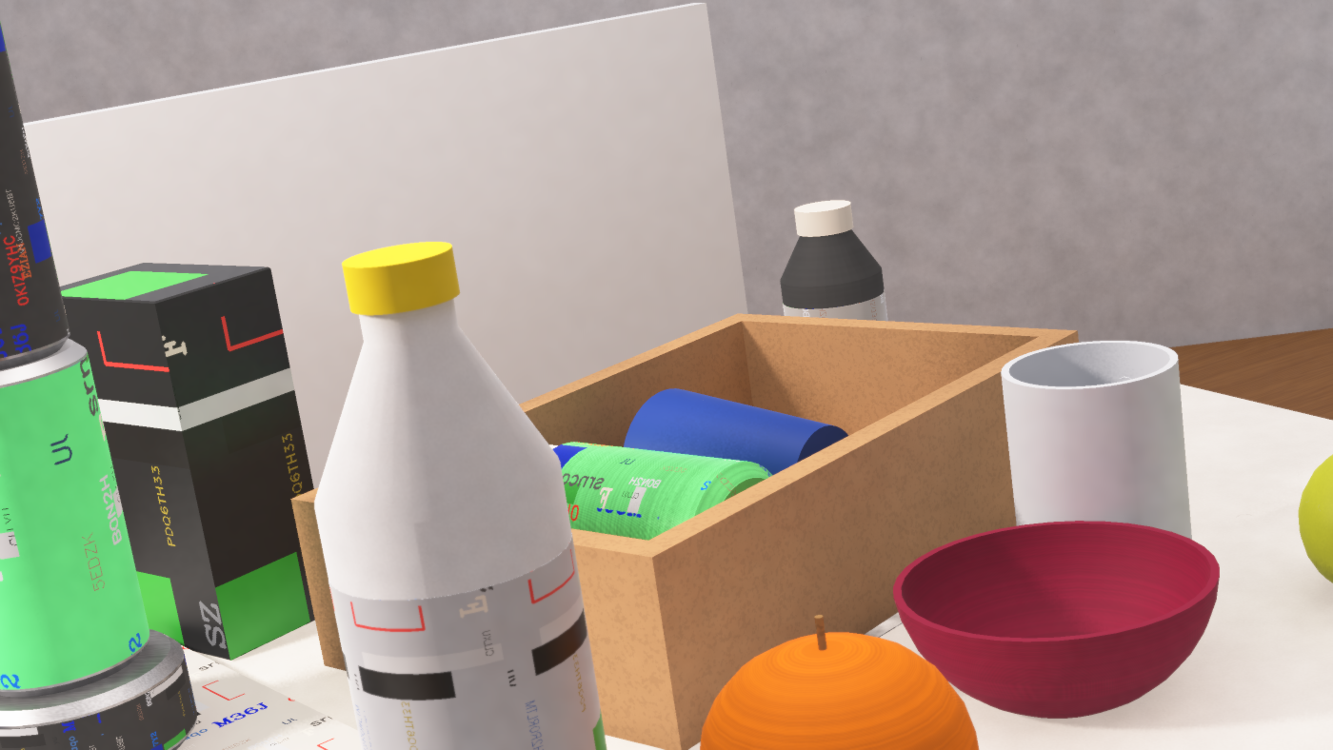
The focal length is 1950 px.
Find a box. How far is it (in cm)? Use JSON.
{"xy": [201, 446], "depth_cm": 82.8}
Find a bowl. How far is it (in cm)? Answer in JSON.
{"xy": [1055, 601], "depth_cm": 74.0}
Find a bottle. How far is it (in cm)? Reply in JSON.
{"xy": [448, 535], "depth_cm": 51.1}
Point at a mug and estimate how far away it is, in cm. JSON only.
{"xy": [1098, 435], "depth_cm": 73.4}
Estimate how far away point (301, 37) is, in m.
3.31
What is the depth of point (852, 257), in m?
1.02
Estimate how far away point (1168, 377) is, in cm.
74.0
